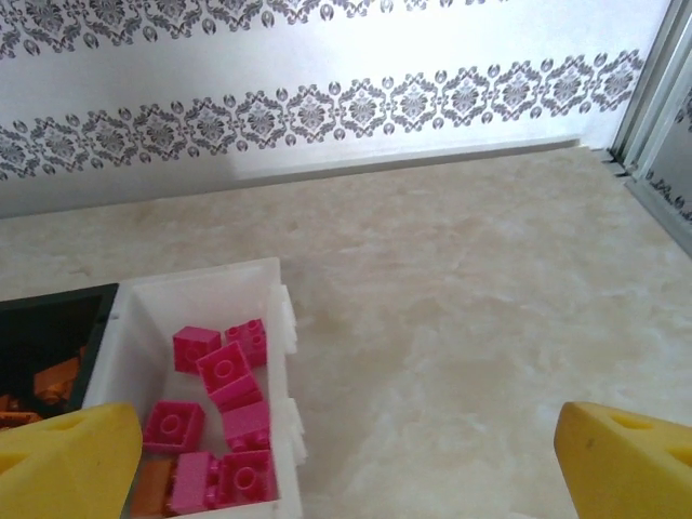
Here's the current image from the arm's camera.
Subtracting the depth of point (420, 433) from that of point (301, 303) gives 91 mm.
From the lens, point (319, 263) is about 424 mm away.
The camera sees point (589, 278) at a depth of 382 mm.
